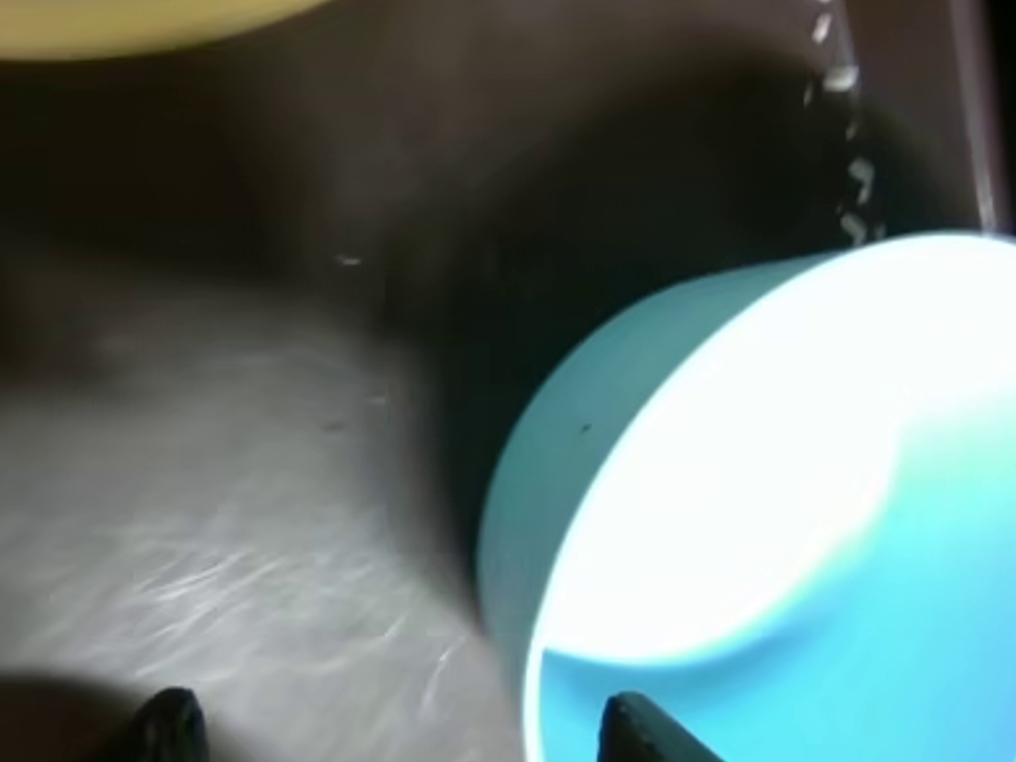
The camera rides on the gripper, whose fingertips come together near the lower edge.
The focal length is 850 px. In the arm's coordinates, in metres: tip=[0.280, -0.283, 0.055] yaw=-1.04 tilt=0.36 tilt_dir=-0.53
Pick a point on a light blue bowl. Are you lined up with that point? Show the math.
Light blue bowl: at (823, 490)
Going straight down, the gripper lands at: (281, 543)
Gap right in the picture ≈ 0.114 m
Gap up in the picture ≈ -0.001 m
Picture right, in the arm's axes = (cos(yaw), sin(yaw)) = (cos(-1.04), sin(-1.04)) = (0.506, -0.862)
Picture up, in the arm's axes = (-sin(yaw), cos(yaw)) = (0.862, 0.506)
Move = gap right × picture right + gap up × picture up = 0.114 × (0.506, -0.862) + (-0.001) × (0.862, 0.506) = (0.057, -0.099) m
New position = tip + move = (0.280, -0.283) + (0.057, -0.099) = (0.337, -0.382) m
Length of the move = √(0.057² + (-0.099)²) = 0.114 m
Lined up (within 0.02 m)? 0.114 ≥ 0.02, so no
